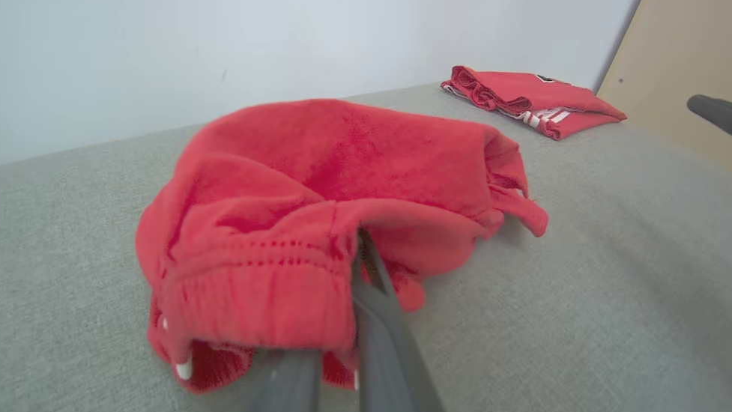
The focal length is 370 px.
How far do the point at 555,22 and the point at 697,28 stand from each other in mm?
413

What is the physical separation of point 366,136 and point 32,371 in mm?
188

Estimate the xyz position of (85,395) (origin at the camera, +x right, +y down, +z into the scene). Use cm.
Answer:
(-12.5, 8.5, 14.4)

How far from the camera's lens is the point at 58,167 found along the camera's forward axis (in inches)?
11.21

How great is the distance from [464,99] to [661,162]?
240 millimetres

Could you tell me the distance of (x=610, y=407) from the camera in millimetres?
191

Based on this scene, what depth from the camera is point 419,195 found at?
0.540ft

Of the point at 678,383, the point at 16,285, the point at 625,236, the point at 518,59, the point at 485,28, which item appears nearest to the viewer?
the point at 16,285

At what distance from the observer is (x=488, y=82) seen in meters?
0.49

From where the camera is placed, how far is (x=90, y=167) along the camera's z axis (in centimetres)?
28.7

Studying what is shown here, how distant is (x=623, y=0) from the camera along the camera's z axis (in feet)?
3.61

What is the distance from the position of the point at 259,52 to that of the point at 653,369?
575 millimetres

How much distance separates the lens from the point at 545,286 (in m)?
0.25

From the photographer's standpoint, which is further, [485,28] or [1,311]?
[485,28]

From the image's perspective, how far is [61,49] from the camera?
0.40 metres

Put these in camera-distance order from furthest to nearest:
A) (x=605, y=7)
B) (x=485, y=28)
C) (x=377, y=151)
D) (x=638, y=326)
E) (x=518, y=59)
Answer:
(x=605, y=7) > (x=518, y=59) > (x=485, y=28) > (x=638, y=326) > (x=377, y=151)

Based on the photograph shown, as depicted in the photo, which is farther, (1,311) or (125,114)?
(125,114)

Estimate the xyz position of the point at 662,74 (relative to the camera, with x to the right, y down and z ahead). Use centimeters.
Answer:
(86.7, -38.4, 111.2)

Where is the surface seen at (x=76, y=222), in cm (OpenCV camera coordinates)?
(-19.4, 1.1, 22.5)

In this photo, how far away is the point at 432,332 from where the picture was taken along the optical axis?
0.20 meters

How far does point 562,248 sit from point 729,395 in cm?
12.7

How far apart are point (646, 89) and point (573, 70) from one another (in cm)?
25.0

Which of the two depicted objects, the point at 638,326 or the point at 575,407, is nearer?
the point at 575,407
